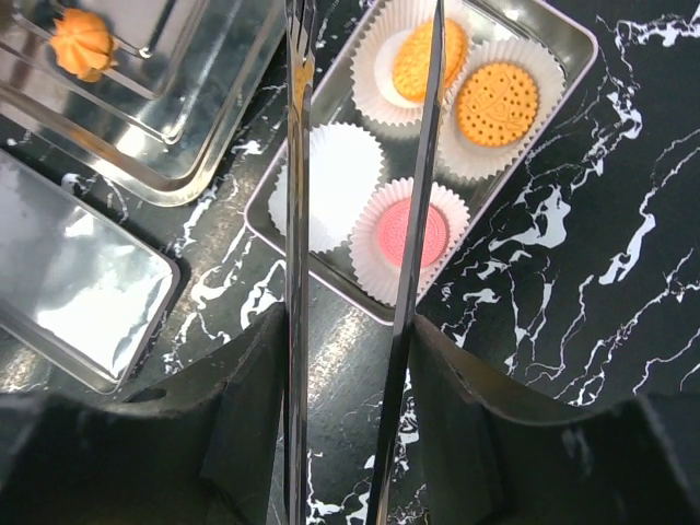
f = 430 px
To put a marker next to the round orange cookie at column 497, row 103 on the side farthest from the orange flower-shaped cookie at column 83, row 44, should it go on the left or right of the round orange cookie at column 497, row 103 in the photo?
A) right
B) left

A)

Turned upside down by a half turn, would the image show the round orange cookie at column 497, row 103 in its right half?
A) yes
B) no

B)

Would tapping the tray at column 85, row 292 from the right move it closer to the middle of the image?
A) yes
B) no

B)

